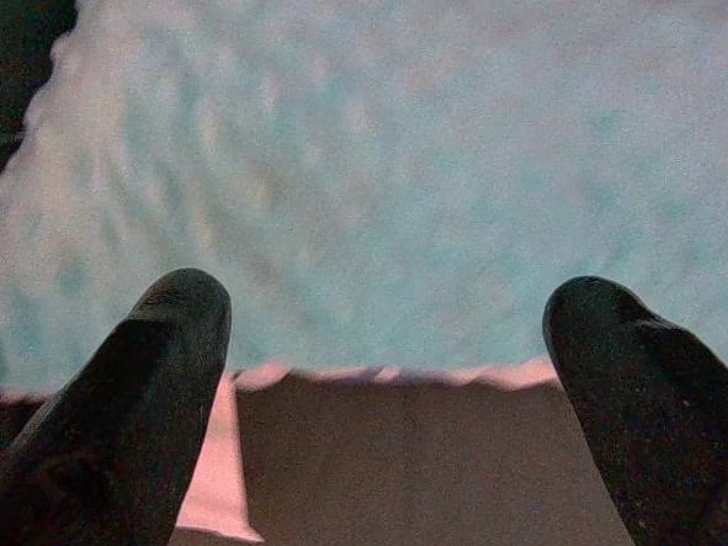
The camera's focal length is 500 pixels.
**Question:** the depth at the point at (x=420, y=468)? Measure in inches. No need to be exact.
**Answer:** 8 in from the camera.

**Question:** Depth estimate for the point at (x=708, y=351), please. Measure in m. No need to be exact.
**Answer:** Around 0.07 m.

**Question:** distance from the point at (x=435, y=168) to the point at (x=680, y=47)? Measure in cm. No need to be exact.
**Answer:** It comes to 12 cm.

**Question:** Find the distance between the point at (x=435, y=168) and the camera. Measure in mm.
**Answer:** That's 149 mm.

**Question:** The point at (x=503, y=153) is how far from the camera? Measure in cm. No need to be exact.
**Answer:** Somewhere near 16 cm.

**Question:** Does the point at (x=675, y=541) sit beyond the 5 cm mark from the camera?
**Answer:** yes

